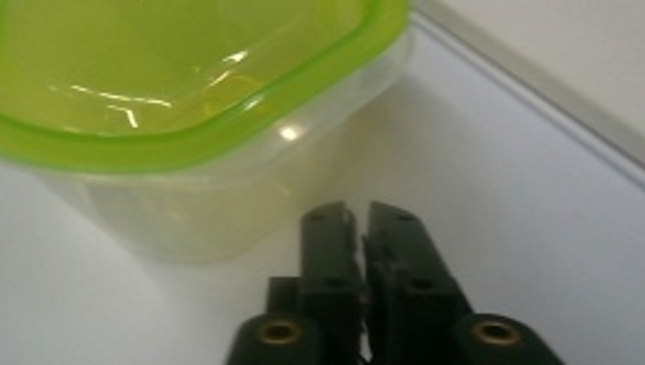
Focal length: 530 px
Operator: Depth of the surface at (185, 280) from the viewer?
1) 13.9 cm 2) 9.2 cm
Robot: 1
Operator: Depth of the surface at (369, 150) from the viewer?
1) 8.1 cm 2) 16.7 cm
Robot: 2
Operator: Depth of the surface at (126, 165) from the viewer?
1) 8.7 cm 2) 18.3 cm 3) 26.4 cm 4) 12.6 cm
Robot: 1
